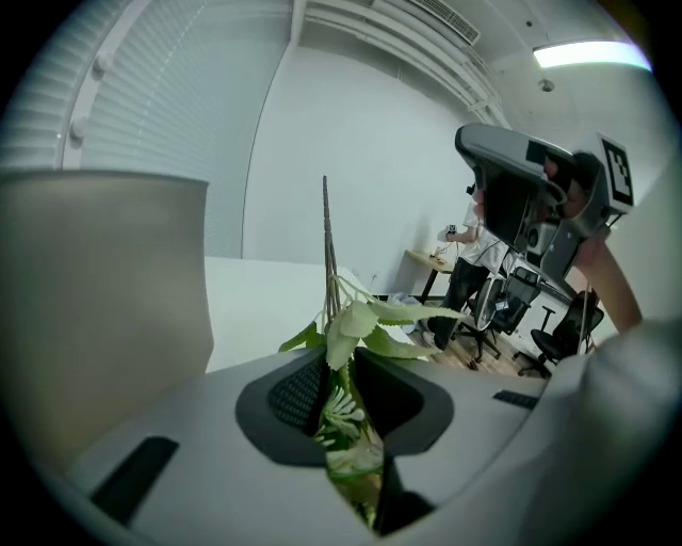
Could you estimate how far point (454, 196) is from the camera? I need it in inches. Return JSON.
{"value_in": 65.5}
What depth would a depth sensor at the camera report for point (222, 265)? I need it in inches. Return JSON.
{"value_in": 19.1}
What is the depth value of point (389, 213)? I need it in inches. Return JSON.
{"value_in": 59.4}
